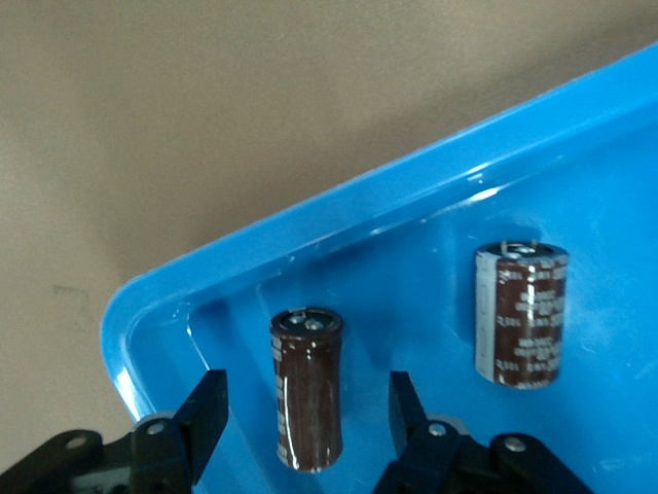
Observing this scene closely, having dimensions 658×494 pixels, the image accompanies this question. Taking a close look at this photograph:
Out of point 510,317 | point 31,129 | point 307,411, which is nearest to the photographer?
point 510,317

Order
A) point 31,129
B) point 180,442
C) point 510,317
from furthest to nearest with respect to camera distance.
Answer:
point 31,129 > point 510,317 > point 180,442

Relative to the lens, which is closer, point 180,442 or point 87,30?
point 180,442

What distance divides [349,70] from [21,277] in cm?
19.3

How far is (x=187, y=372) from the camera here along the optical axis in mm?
183

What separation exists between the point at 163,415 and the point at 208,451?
0.026 metres

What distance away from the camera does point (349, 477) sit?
0.194 metres

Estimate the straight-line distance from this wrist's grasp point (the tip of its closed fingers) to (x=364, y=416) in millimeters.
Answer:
35

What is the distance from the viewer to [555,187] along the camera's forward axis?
14.5 centimetres

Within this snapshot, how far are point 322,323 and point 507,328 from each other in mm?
68

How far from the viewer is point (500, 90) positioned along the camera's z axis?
0.472 ft

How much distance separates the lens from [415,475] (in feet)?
0.283

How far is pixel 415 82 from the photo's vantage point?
0.487 feet

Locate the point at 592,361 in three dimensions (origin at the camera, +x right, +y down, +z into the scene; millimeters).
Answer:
(105, 44, 159)

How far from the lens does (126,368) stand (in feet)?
0.542

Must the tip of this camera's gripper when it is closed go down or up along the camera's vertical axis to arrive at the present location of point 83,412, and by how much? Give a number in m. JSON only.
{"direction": "down", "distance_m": 0.027}

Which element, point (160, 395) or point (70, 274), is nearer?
point (160, 395)

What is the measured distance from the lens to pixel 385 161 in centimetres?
15.7

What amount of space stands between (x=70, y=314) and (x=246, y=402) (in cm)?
10.2

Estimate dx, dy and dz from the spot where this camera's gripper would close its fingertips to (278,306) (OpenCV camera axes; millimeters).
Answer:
(-14, -38, 13)

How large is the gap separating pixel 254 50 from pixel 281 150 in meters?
0.039

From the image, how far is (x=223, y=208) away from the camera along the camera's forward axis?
174mm

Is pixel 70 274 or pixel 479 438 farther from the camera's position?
pixel 70 274

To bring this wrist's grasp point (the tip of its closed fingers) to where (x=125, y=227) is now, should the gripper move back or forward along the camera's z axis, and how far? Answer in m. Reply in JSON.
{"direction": "forward", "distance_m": 0.021}

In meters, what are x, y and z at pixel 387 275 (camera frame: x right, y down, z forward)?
(0.023, 0.010, 0.165)

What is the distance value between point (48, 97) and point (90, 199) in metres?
0.047

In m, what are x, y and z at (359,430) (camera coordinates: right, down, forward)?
(0.013, 0.084, 0.186)
